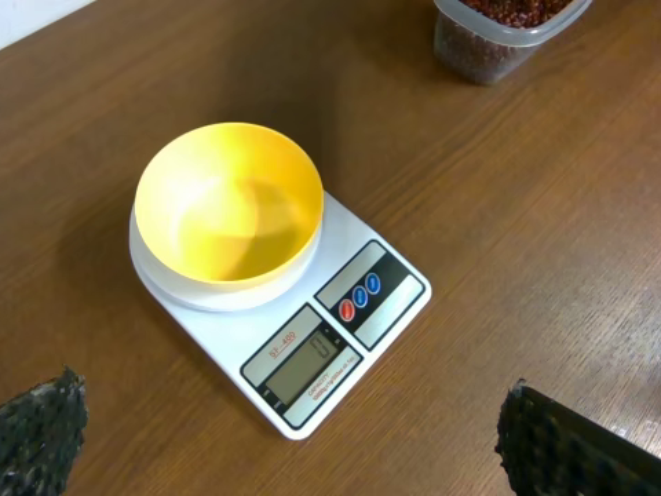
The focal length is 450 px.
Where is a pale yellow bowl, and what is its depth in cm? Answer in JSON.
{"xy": [230, 190], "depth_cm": 33.5}
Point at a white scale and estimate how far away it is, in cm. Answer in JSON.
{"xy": [294, 346], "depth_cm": 30.8}
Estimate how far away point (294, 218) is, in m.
0.325
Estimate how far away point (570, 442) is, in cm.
7.6
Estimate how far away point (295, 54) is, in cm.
46.4
